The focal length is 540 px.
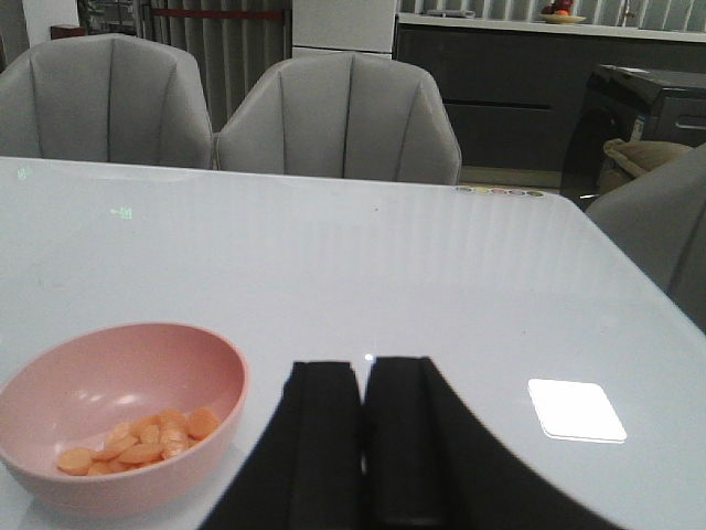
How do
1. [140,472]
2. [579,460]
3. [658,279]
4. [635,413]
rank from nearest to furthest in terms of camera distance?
[140,472]
[579,460]
[635,413]
[658,279]

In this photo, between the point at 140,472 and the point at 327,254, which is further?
the point at 327,254

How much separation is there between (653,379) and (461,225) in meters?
0.335

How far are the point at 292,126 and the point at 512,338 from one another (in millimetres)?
789

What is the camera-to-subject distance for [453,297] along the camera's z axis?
0.555 m

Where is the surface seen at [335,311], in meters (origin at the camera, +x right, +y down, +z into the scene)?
(-0.013, 0.056, 0.514)

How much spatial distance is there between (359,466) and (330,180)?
820 mm

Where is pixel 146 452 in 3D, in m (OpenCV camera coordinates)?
(-0.118, 0.116, 0.318)

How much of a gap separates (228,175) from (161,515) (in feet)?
2.114

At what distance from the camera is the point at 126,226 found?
0.669 m

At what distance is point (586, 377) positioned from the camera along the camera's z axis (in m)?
0.445

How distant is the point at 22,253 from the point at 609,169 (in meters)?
1.623

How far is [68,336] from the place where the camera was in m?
0.457

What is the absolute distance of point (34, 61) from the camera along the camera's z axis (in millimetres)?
1116

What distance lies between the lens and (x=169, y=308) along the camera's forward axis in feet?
1.651

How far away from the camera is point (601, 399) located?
42.1cm

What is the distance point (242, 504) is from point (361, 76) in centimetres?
115.7

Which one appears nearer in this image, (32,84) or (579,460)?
(579,460)

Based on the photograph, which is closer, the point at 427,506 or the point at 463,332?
the point at 427,506

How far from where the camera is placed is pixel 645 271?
0.780 metres

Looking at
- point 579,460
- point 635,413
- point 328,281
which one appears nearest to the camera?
point 579,460

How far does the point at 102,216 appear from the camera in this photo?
27.19 inches

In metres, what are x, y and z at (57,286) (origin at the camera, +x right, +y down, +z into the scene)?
(-0.281, 0.033, 0.529)
